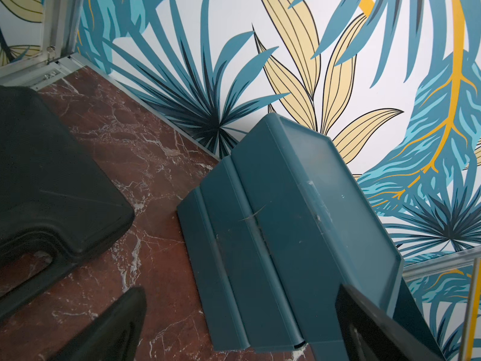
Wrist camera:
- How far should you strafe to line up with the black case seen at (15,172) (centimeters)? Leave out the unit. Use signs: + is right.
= -20.2
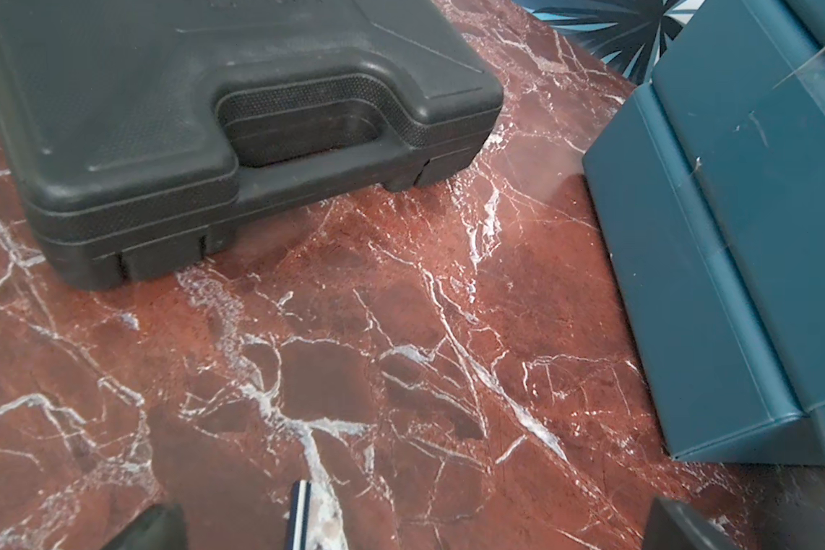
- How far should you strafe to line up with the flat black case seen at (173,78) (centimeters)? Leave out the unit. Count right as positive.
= -10.0
